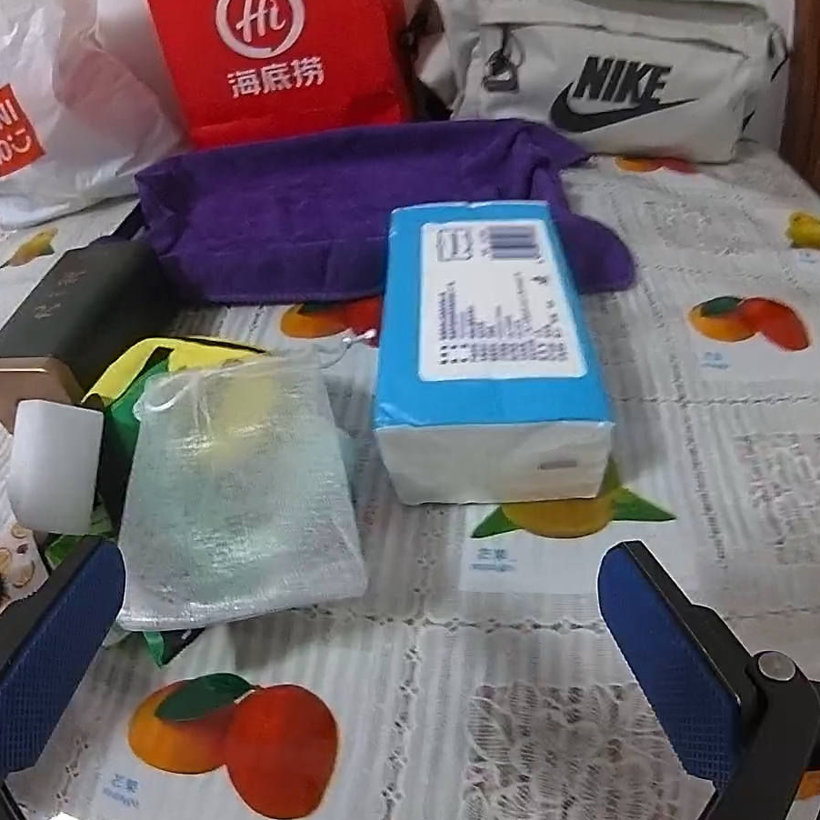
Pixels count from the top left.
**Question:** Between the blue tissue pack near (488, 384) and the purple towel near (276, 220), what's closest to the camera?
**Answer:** blue tissue pack

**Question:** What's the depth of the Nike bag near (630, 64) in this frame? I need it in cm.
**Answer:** 39.3

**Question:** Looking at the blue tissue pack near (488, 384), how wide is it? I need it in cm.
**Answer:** 8.6

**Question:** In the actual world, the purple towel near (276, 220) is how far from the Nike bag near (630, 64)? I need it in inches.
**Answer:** 13.4

